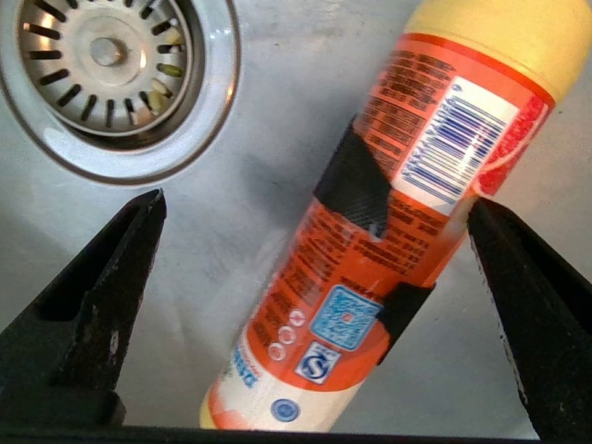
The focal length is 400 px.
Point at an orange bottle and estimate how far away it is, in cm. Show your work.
Position in the image: (372, 259)
Opposite edges: (325, 168), (453, 253)
Size in pixels = √((453 - 325)² + (253 - 168)²) = 154 px
Actual size ≈ 5.0 cm
Depth = focal length × actual size / size in pixels = 400 × 5.0 / 154 = 13.0 cm
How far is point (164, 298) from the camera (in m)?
0.20
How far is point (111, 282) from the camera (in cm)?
8.8
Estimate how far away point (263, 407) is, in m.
0.15
